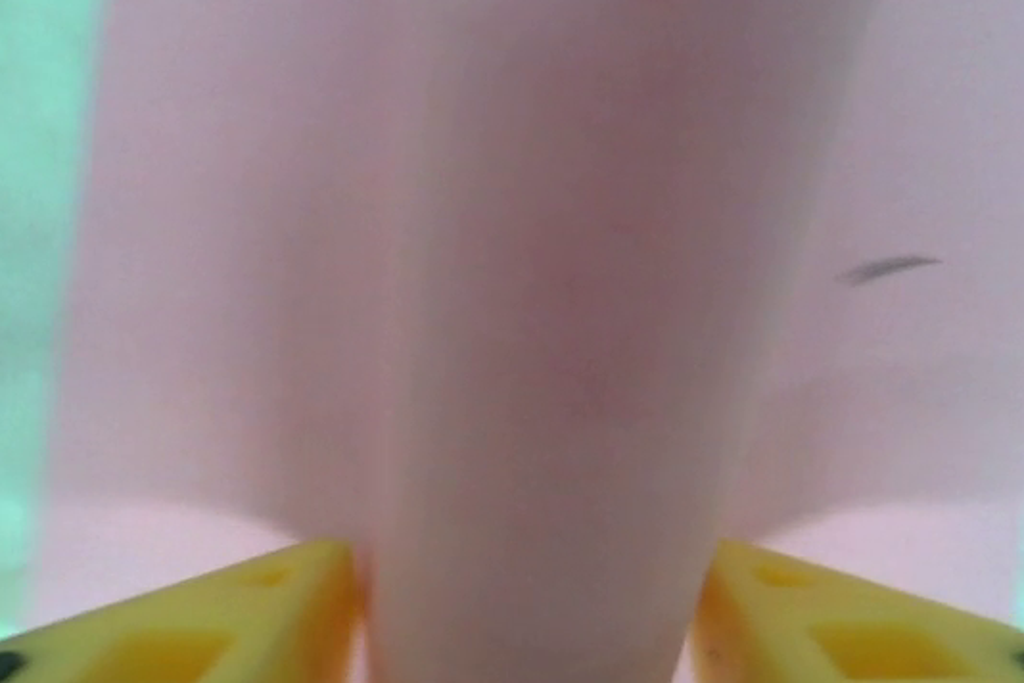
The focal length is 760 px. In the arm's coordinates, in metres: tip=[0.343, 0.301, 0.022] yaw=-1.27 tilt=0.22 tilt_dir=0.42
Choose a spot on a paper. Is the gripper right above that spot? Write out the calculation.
Paper: pixel (537, 244)
Where the gripper would land: (523, 569)
Gap right in the picture ≈ 0.002 m
Gap up in the picture ≈ 0.040 m
Picture right, in the arm's axes = (cos(yaw), sin(yaw)) = (cos(-1.27), sin(-1.27)) = (0.296, -0.955)
Picture up, in the arm's axes = (-sin(yaw), cos(yaw)) = (0.955, 0.296)
Move = gap right × picture right + gap up × picture up = 0.002 × (0.296, -0.955) + 0.040 × (0.955, 0.296) = (0.039, 0.010) m
New position = tip + move = (0.343, 0.301) + (0.039, 0.010) = (0.382, 0.311) m
Length of the move = √(0.039² + 0.010²) = 0.040 m
Lined up (within 0.02 m)? 0.040 ≥ 0.02, so no
